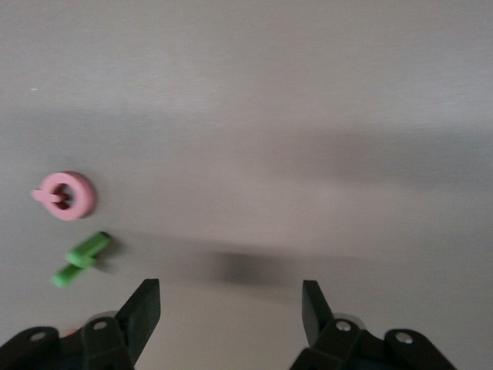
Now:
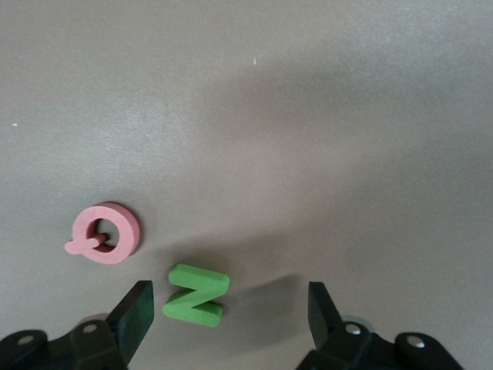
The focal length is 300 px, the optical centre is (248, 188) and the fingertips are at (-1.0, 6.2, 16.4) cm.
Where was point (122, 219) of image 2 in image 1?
[83, 190]
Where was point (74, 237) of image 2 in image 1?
[41, 188]
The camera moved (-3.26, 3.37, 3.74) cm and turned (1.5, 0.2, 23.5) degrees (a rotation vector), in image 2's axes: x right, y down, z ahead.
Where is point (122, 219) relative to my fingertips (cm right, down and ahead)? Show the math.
Same point in image 1: (83, 190)
Lens distortion: small
Corrected for the turn = (83, 190) rotated by (-1.5, -0.2, -23.5) degrees = (97, 264)
Parallax in y = 264 - 219 = 45 px
Pixels from centre = 264 - 188 = 76 px
Depth = (focal length * move down - pixels from centre * move ahead) / parallax = (300 * 3.37 - 76 * 3.74) / 45 = (1011 - 284.24) / 45 = 726.76 / 45 = 16.2 cm
Right of the camera = (x - centre x) * depth / focal length = (122 - 248) * 16.2 / 300 = -6.8 cm
Down from the camera = (y - centre y) * depth / focal length = (219 - 188) * 16.2 / 300 = 1.7 cm
From the fingertips = (right, down, depth) - fingertips = (-6.8, 1.7, 16.2) - (-1.0, 6.2, 16.4) = (-5.8, -4.5, -0.2) cm
Is that point where the fingertips would close? no
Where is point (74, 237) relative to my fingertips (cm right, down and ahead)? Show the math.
Same point in image 1: (41, 188)
Lens distortion: small
Corrected for the turn = (41, 188) rotated by (-1.5, -0.2, -23.5) degrees = (58, 279)
Parallax in y = 279 - 237 = 42 px
Pixels from centre = 279 - 188 = 91 px
Depth = (focal length * move down - pixels from centre * move ahead) / parallax = (300 * 3.37 - 91 * 3.74) / 42 = (1011 - 340.34) / 42 = 670.66 / 42 = 16.0 cm
Right of the camera = (x - centre x) * depth / focal length = (74 - 248) * 16.0 / 300 = -9.3 cm
Down from the camera = (y - centre y) * depth / focal length = (237 - 188) * 16.0 / 300 = 2.6 cm
From the fingertips = (right, down, depth) - fingertips = (-9.3, 2.6, 16.0) - (-1.0, 6.2, 16.4) = (-8.3, -3.6, -0.4) cm
Is that point where the fingertips would close? no
